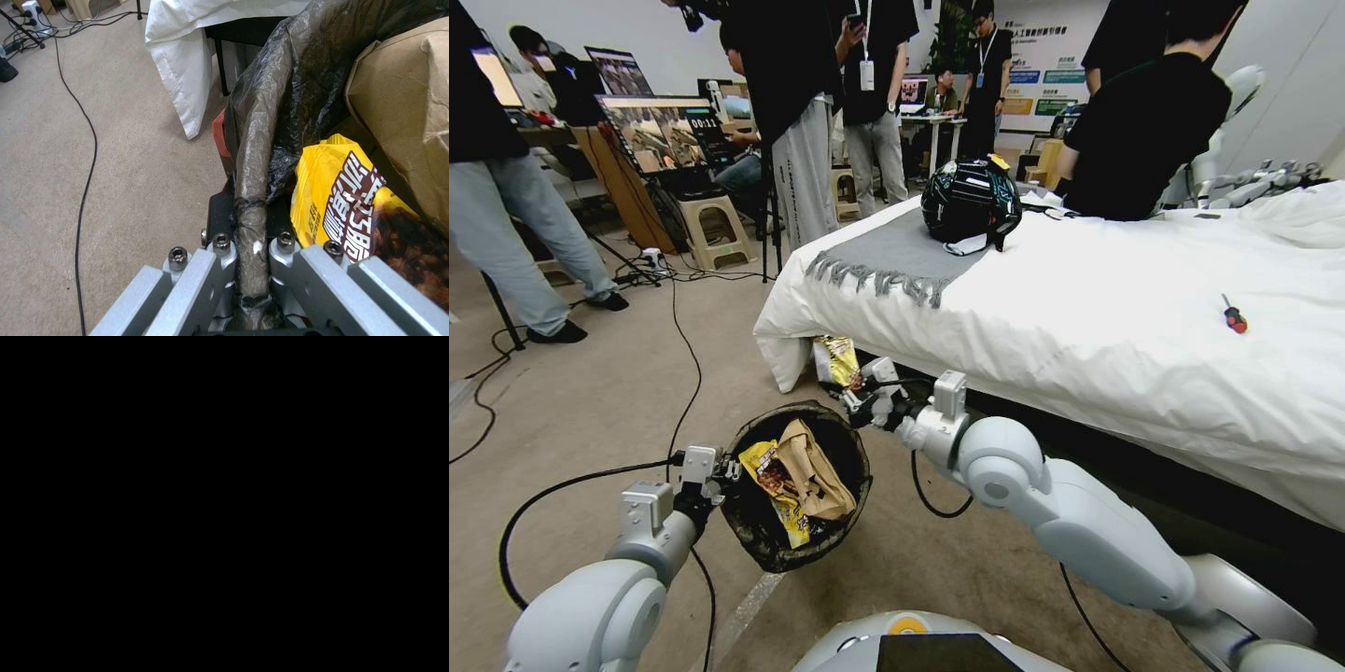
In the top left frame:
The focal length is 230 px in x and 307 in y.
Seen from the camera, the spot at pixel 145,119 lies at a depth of 89.0 centimetres.
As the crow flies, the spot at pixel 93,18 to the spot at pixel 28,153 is 100.4 centimetres.
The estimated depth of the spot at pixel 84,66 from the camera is 119.3 centimetres.
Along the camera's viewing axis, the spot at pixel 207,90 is 76.2 centimetres out.
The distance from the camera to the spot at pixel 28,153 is 88.1 centimetres.
